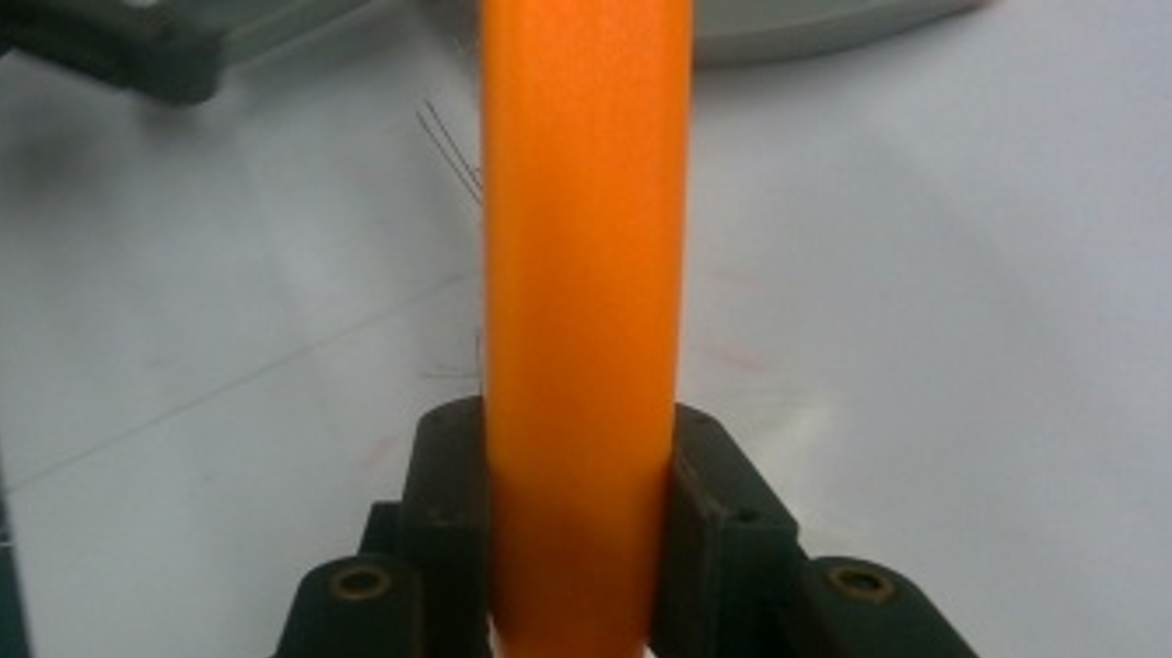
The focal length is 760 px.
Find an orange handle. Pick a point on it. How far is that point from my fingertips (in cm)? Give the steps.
Where the fingertips would meet: pixel (555, 463), depth ≈ 11.2 cm
Orange handle: pixel (586, 61), depth ≈ 7.7 cm
Forward = object depth − fingertip depth = 7.7 − 11.2 = -3.5 cm
Right of the fingertips ≈ 0.0 cm
Down from the fingertips ≈ -4.3 cm
Total distance = √(forward² + right² + down²) = √((-3.5)² + 0.0² + (-4.3)²) = 5.5 cm
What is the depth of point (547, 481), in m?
0.09
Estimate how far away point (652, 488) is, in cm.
8.8
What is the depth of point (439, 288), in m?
0.23
